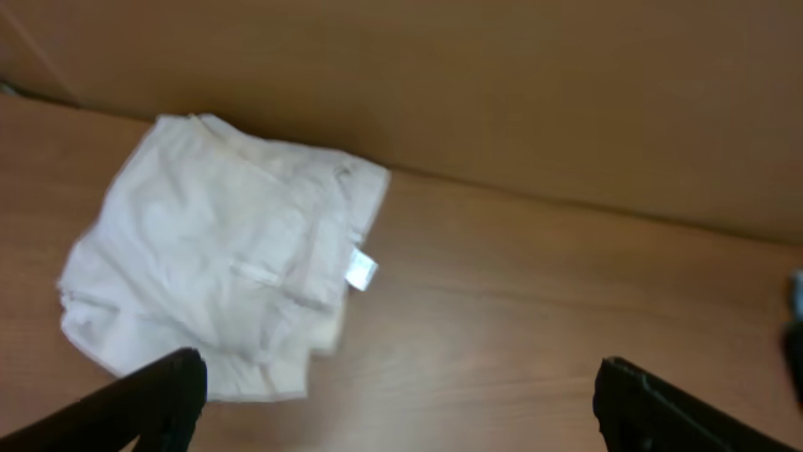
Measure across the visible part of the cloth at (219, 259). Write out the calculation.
Actual size ~ 25.7 cm
Edges: (97, 220), (344, 300)
Apparent size = sqrt((344 - 97)**2 + (300 - 220)**2) = 260 px
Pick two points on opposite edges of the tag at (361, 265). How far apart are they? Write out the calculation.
Actual size ~ 3.8 cm
Edges: (352, 285), (367, 255)
Apparent size = sqrt((367 - 352)**2 + (285 - 255)**2) = 34 px
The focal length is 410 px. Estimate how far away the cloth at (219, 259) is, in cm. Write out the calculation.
Depth = focal length * actual size / apparent size = 410 * 25.7 / 260 = 40.5 cm
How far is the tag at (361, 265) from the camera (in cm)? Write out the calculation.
Depth = focal length * actual size / apparent size = 410 * 3.8 / 34 = 45.8 cm
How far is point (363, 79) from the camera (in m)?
0.439
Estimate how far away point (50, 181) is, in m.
0.495
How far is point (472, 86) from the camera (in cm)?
42.8
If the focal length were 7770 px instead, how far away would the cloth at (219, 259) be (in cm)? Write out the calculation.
Depth = focal length * actual size / apparent size = 7770 * 25.7 / 260 = 768.0 cm
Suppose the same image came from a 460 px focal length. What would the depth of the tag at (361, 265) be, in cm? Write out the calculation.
Depth = focal length * actual size / apparent size = 460 * 3.8 / 34 = 51.4 cm
